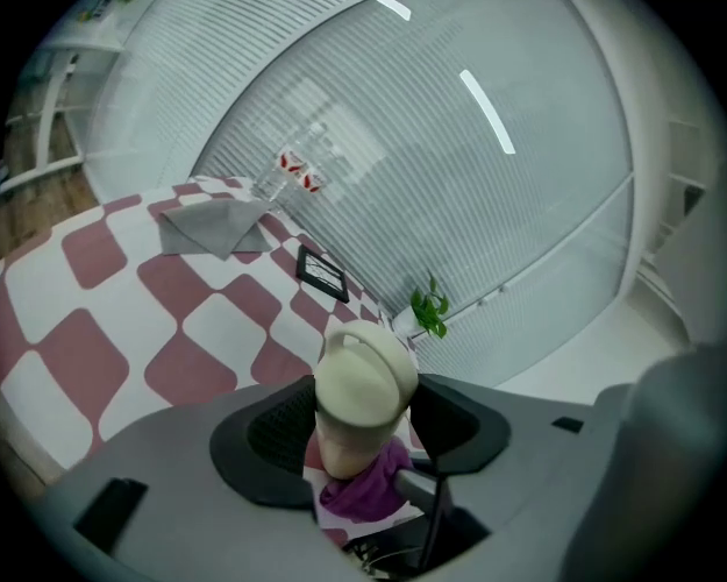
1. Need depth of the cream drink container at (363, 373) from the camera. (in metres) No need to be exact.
0.08 meters
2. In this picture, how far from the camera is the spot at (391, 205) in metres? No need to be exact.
0.50 meters
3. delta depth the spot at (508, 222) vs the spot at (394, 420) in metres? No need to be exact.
0.43 meters
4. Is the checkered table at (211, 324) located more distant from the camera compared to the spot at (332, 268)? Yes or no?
no
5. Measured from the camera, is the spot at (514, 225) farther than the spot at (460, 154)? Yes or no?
yes
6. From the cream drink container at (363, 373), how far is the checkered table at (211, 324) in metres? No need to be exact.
0.19 meters
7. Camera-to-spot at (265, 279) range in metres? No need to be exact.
0.28 meters
